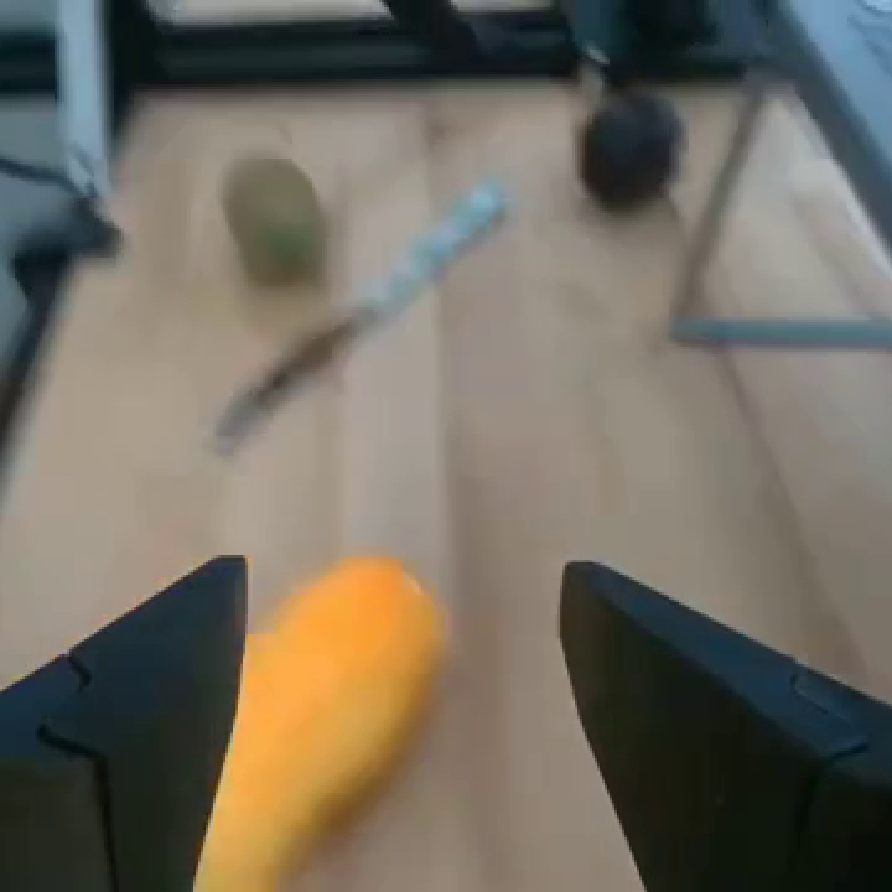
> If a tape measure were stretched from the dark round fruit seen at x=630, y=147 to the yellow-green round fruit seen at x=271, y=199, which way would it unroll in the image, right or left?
left
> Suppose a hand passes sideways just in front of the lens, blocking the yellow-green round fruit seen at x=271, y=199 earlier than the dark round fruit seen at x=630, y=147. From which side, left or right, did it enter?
left
